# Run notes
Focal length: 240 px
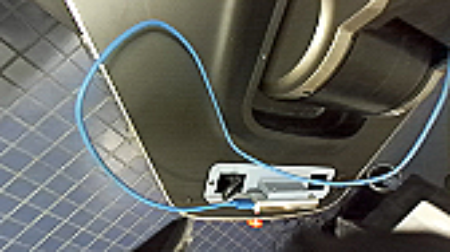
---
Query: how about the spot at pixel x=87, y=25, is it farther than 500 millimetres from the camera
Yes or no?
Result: No
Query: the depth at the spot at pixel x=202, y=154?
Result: 286 millimetres
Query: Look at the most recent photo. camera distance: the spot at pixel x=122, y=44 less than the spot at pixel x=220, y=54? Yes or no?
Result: Yes
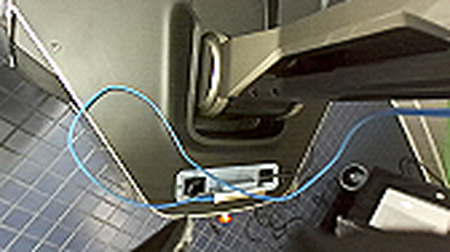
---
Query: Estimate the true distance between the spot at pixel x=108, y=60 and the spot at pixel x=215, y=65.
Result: 155 millimetres
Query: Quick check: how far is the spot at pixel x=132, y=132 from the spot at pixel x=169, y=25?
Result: 178 millimetres
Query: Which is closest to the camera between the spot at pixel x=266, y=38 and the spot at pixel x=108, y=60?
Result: The spot at pixel x=266, y=38
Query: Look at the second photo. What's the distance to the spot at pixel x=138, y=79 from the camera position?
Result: 363 millimetres
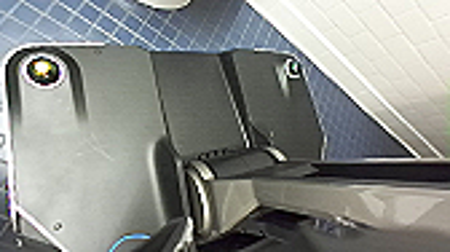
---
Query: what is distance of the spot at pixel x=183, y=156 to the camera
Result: 487 millimetres
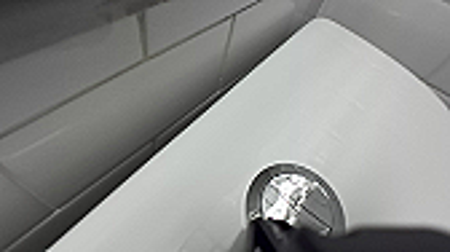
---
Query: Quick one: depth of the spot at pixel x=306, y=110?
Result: 269 millimetres
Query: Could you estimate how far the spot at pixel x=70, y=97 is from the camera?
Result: 142 millimetres
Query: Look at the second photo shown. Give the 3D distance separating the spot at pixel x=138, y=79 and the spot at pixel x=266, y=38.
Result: 207 millimetres
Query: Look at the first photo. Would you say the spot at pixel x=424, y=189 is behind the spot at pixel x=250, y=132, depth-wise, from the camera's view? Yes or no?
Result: Yes
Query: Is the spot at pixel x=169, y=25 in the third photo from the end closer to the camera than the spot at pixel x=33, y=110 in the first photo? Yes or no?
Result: Yes
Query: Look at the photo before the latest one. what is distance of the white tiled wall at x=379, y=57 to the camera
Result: 1036 millimetres
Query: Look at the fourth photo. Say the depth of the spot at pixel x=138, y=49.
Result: 158 millimetres
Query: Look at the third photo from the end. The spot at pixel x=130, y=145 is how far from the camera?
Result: 364 millimetres
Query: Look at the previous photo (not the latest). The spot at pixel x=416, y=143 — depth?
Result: 1456 millimetres
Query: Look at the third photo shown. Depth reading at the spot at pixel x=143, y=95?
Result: 458 millimetres
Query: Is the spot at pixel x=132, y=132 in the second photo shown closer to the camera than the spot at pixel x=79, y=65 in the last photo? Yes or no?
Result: No
